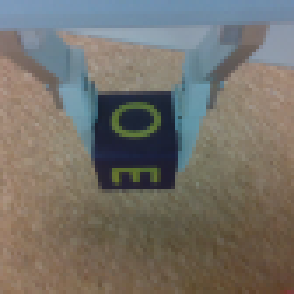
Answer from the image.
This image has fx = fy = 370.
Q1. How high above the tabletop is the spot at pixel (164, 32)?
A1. 1.6 cm

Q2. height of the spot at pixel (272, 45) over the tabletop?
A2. 1.8 cm

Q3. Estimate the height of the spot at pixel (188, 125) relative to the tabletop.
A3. 11.8 cm

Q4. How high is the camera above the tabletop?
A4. 24.4 cm

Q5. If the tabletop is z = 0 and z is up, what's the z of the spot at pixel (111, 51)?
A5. 0.0 cm

